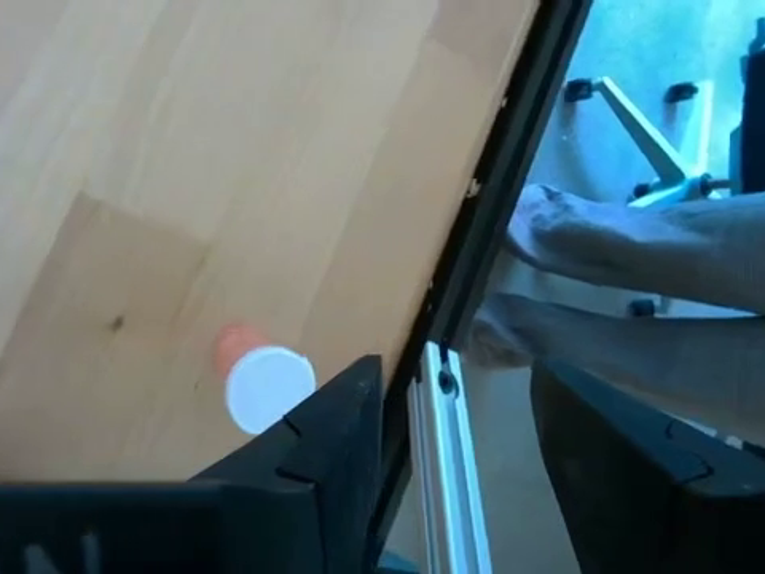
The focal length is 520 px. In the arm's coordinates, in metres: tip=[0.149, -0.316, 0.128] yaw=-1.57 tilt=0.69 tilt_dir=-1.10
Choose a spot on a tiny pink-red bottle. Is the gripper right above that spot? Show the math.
Tiny pink-red bottle: pixel (263, 388)
Spot straight below the gripper: (261, 328)
Offset right in the image ≈ -0.020 m
Offset up in the image ≈ -0.009 m
Image right, in the arm's axes = (cos(yaw), sin(yaw)) = (cos(-1.57), sin(-1.57)) = (0.001, -1.000)
Image up, in the arm's axes = (-sin(yaw), cos(yaw)) = (1.000, 0.001)
Move = offset right * image right + offset up * image up = -0.020 * (0.001, -1.000) + (-0.009) * (1.000, 0.001) = (-0.009, 0.020) m
Goal = tip + move = (0.149, -0.316) + (-0.009, 0.020) = (0.140, -0.296) m
Distance to move = sqrt((-0.009)^2 + 0.020^2) = 0.022 m
Lined up (within 0.02 m)? 0.022 >= 0.02, so no
